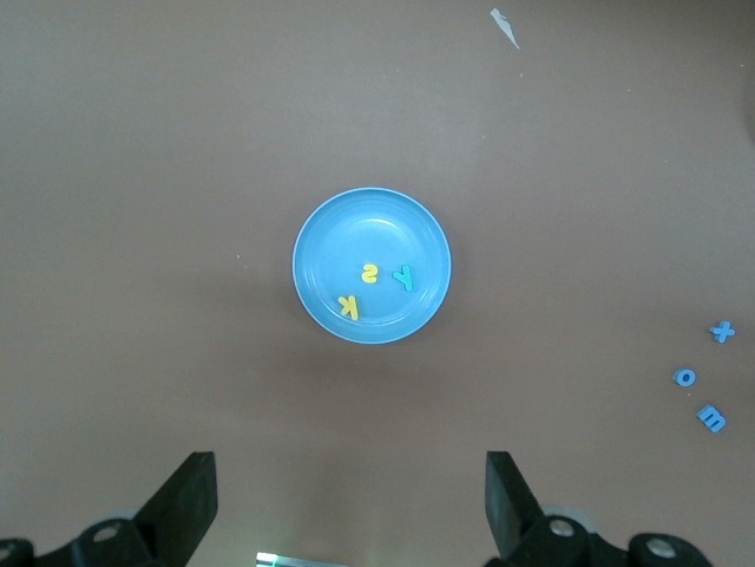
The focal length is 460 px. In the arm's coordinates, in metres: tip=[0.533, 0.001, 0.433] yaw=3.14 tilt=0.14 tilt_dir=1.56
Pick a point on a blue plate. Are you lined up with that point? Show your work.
Blue plate: at (371, 251)
Spot straight below the gripper: (373, 260)
Offset right in the image ≈ -0.002 m
Offset up in the image ≈ 0.013 m
Image right, in the arm's axes = (cos(yaw), sin(yaw)) = (cos(3.14), sin(3.14)) = (-1.000, 0.002)
Image up, in the arm's axes = (-sin(yaw), cos(yaw)) = (-0.002, -1.000)
Move = offset right × image right + offset up × image up = -0.002 × (-1.000, 0.002) + 0.013 × (-0.002, -1.000) = (0.002, -0.013) m
Target = tip + move = (0.533, 0.001) + (0.002, -0.013) = (0.535, -0.012) m
Distance to move = √(0.002² + (-0.013)²) = 0.013 m
Lined up (within 0.02 m)? 0.013 < 0.02, so yes
